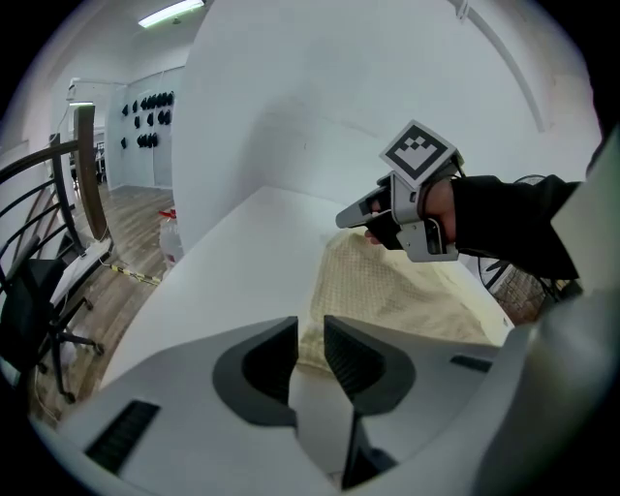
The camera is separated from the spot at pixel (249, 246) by 0.221 meters.
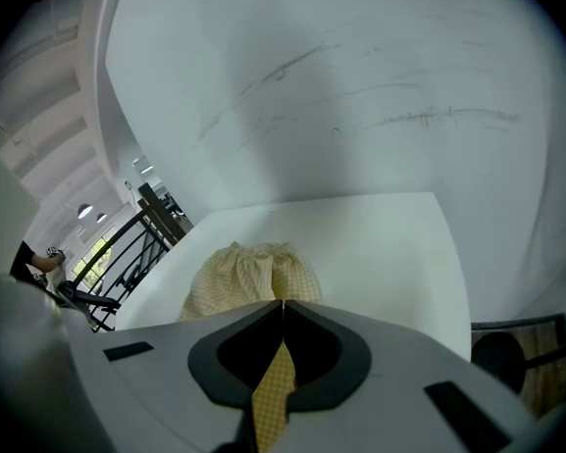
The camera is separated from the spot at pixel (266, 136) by 0.321 meters.
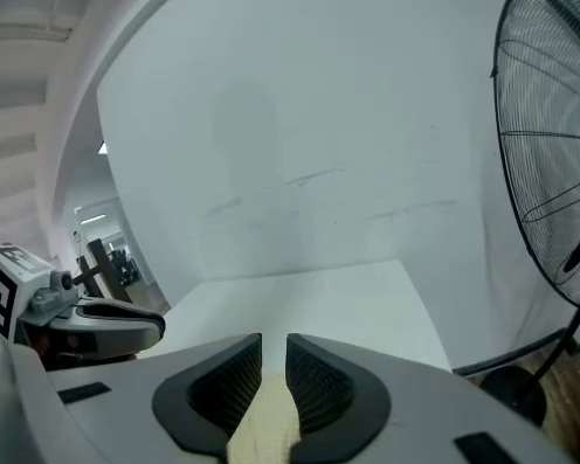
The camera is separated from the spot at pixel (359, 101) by 0.411 meters.
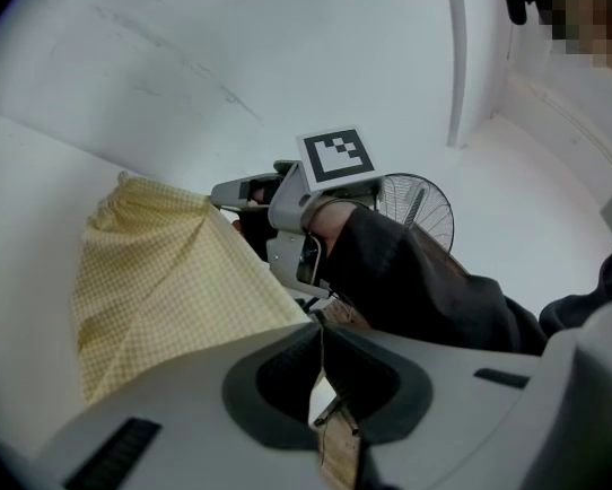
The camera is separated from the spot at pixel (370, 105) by 0.534 meters.
